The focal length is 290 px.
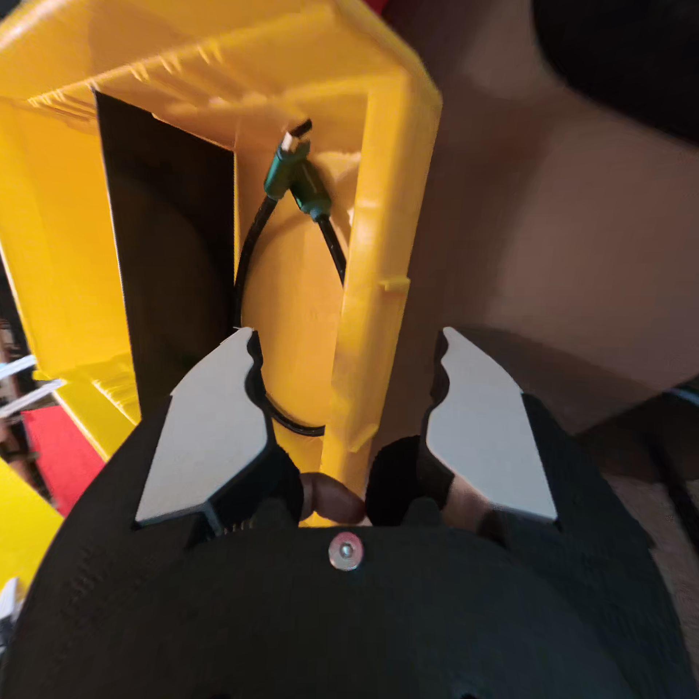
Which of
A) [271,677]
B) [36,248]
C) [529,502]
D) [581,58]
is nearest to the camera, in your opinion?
[271,677]

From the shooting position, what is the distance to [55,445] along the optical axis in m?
0.60

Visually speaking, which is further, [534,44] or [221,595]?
[534,44]

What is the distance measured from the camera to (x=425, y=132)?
0.09 metres

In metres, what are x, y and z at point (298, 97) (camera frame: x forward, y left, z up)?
(0.104, 0.018, 0.089)

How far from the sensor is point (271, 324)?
221 millimetres

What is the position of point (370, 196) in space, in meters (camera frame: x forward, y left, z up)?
(0.094, -0.007, 0.049)

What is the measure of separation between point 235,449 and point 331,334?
0.12m

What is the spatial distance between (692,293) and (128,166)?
0.24m

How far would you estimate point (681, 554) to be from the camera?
445 millimetres

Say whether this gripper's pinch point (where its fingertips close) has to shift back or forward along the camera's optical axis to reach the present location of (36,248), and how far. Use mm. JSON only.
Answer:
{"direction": "forward", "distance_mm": 86}

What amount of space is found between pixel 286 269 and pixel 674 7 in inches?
7.04

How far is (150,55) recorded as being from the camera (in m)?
0.10

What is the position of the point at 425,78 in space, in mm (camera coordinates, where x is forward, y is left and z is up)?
(85, -22, 79)

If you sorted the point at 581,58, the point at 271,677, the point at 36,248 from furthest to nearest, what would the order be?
1. the point at 36,248
2. the point at 581,58
3. the point at 271,677

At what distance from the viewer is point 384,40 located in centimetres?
7.2

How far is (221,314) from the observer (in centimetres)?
22.5

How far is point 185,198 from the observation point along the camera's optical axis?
0.18 meters

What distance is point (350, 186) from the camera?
0.509ft

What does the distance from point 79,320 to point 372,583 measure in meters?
0.34

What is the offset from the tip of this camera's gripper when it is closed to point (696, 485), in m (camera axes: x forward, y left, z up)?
(0.105, -0.295, -0.125)

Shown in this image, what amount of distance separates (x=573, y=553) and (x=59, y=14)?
18.7 centimetres

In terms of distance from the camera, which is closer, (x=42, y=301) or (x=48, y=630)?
(x=48, y=630)

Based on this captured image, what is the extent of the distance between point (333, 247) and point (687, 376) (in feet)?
0.49

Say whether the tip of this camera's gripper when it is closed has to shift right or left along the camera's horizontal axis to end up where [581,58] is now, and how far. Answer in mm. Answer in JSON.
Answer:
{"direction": "right", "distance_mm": 73}

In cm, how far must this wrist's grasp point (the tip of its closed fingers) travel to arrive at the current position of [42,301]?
27.1
